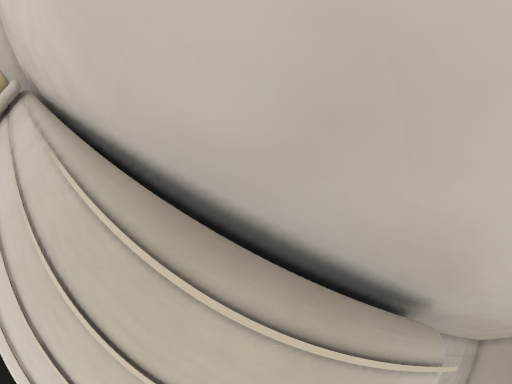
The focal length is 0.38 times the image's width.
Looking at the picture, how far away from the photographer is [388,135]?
8.4 cm

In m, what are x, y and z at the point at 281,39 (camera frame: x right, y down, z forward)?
(0.012, -0.072, 0.072)

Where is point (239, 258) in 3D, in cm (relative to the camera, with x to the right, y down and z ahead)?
(-1.9, 7.6, 21.6)

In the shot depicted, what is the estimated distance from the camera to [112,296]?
6.01 inches

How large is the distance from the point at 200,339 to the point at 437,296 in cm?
35.8

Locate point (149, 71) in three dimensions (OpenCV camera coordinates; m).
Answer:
(-0.091, -0.103, 0.127)

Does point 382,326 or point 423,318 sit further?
point 423,318

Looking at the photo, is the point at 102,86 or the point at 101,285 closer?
the point at 101,285

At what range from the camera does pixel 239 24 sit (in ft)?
0.24

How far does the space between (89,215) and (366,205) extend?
0.31 metres

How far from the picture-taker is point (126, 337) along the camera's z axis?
13.3 centimetres

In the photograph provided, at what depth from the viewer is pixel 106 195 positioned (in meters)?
0.22

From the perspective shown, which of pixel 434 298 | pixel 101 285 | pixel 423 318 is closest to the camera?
pixel 101 285

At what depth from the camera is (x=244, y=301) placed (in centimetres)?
17.2

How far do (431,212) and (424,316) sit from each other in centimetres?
49.5

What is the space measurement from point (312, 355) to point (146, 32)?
0.32m

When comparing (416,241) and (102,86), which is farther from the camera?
(102,86)

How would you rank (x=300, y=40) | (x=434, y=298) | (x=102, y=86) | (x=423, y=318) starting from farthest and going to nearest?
(x=423, y=318) → (x=434, y=298) → (x=102, y=86) → (x=300, y=40)

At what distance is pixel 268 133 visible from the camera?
13.0cm

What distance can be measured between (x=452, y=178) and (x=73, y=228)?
38.5 cm

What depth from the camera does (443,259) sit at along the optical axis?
126 mm

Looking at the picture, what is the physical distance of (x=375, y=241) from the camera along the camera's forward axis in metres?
0.17

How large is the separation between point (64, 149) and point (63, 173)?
0.10 m
